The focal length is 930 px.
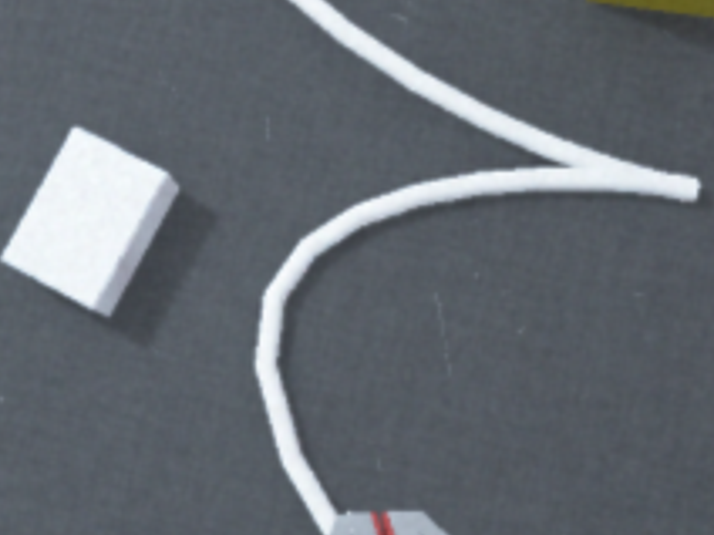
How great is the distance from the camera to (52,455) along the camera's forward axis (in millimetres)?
251

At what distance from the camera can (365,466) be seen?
0.814 ft

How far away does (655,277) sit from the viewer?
25.6 cm

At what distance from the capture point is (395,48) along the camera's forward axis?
0.271 metres

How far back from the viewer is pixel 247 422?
25.1cm

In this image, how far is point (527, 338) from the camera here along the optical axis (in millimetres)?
254

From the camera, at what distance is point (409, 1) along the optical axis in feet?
0.898

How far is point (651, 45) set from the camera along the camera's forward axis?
26.9cm
